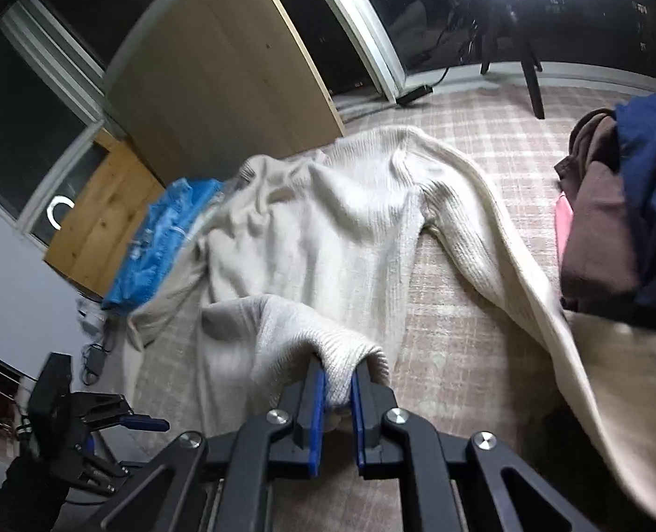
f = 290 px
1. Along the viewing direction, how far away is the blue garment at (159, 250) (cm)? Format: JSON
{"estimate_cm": 46.5}
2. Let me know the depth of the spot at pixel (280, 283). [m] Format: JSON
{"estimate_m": 0.329}
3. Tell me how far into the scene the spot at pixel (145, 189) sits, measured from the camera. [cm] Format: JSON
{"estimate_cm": 68.5}
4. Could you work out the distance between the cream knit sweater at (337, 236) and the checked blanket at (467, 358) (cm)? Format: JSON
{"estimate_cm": 19.4}
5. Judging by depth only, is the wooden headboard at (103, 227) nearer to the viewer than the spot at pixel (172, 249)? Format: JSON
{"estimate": false}
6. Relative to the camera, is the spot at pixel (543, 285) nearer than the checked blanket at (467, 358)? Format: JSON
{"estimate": true}
